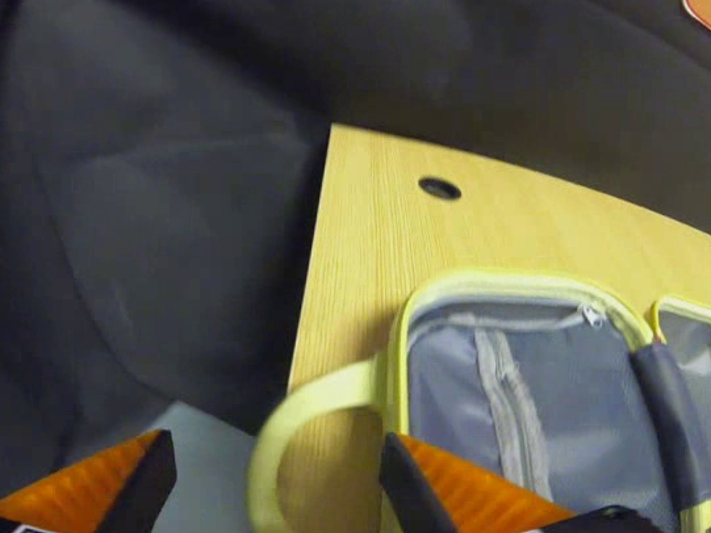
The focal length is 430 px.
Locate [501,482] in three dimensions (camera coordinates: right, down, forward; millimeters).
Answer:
(49, 76, 111)

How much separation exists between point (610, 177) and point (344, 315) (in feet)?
1.876

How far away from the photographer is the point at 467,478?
116mm

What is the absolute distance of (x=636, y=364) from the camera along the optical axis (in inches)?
11.68

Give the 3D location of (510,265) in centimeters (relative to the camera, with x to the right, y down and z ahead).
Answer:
(16.7, -0.1, 43.0)

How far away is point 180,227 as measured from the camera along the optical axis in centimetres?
59.1

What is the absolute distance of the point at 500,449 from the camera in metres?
0.231

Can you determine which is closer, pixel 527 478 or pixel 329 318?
pixel 527 478

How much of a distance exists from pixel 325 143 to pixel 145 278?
37.6 centimetres

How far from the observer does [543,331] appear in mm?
311

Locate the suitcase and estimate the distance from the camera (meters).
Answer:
(560, 414), 0.256 meters

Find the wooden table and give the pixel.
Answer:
(494,214)

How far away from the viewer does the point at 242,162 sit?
57.8cm

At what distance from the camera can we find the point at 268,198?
2.059 feet

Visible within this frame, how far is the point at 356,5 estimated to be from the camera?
1.424 ft

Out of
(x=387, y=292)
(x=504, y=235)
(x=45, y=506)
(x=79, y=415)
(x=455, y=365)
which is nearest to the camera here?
(x=45, y=506)

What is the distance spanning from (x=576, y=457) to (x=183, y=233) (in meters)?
0.591

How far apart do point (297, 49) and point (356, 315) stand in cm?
40.7

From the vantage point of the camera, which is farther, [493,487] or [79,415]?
[79,415]
